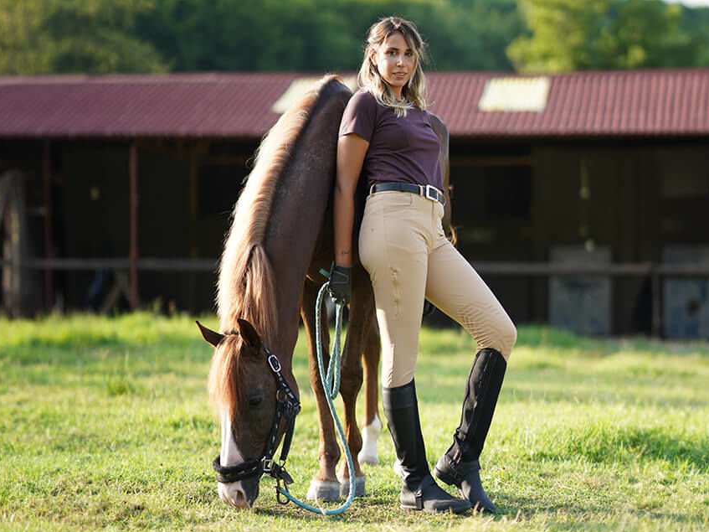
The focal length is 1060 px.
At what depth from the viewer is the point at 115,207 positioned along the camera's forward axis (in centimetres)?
1887

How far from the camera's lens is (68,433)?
6.05 meters

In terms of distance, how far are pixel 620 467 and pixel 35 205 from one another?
1556cm

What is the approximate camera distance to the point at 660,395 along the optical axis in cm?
860

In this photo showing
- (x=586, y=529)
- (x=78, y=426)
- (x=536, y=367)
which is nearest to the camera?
(x=586, y=529)

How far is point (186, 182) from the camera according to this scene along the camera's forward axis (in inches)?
733

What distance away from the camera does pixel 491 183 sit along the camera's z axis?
1792 centimetres

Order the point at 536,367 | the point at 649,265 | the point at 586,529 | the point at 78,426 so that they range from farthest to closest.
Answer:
the point at 649,265, the point at 536,367, the point at 78,426, the point at 586,529

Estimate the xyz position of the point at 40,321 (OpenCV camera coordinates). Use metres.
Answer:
(-4.18, 0.74, 14.12)

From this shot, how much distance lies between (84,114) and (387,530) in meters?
14.9

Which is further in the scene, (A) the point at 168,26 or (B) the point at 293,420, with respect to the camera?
(A) the point at 168,26

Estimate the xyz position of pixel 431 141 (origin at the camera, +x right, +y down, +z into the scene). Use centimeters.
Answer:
(31, -50, 422)

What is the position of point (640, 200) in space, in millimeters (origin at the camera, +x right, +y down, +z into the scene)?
(4741, -1081, 17464)

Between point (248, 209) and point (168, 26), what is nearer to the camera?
point (248, 209)

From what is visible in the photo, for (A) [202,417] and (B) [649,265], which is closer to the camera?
(A) [202,417]

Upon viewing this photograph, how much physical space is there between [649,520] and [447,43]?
53.7m

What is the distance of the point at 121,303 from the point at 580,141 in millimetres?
8343

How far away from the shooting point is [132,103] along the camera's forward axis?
58.8ft

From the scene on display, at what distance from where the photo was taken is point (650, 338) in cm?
1621

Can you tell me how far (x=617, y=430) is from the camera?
5502 mm

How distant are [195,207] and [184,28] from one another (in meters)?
28.9

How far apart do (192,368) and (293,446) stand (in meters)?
4.08

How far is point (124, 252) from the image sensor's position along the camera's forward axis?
18942 mm
